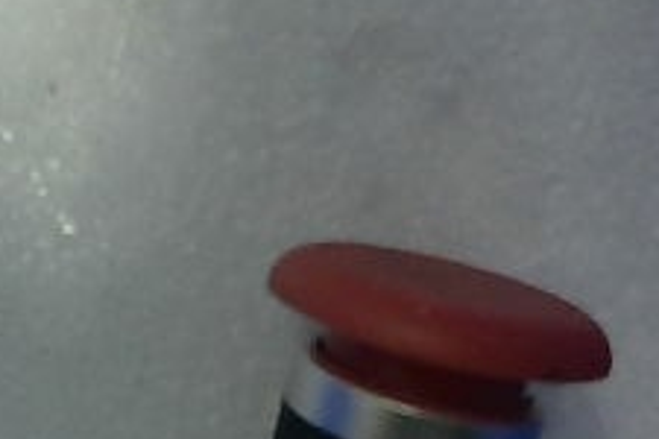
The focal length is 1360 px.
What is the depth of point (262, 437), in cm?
18.8
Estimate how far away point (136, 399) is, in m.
0.186
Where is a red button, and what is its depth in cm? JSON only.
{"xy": [449, 338], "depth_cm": 14.2}
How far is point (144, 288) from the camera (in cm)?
18.4
